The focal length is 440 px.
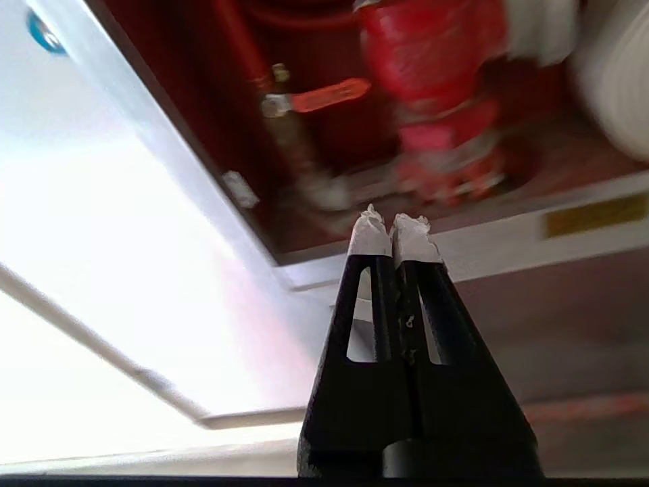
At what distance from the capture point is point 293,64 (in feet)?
1.411

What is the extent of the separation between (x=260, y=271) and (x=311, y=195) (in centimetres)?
10.1

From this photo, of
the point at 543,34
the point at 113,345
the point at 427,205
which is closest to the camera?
the point at 543,34

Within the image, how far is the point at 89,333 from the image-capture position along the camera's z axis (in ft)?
3.449

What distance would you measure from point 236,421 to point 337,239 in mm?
1033

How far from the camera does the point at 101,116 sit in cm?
62.2

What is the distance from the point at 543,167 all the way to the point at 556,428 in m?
0.520

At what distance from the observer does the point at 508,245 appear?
1.340 ft

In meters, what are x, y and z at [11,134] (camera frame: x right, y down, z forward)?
(-0.447, -0.157, 0.659)

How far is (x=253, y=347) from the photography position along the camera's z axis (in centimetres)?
102.8

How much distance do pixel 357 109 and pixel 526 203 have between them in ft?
0.653

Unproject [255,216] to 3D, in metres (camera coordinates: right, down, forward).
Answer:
(-0.069, -0.027, 0.451)

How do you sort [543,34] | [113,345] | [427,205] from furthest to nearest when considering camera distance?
[113,345], [427,205], [543,34]

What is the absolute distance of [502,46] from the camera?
33.5 centimetres

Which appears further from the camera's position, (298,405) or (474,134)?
(298,405)

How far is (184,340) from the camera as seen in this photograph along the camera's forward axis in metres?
1.034

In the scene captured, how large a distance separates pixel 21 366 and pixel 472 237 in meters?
1.195

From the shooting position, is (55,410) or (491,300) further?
(55,410)

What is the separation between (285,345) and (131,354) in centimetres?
39.7

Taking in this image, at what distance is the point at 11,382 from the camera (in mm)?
1216

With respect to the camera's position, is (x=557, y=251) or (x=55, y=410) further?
(x=55, y=410)

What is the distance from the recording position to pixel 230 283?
0.863 metres

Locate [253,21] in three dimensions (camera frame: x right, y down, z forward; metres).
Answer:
(-0.062, -0.199, 0.398)
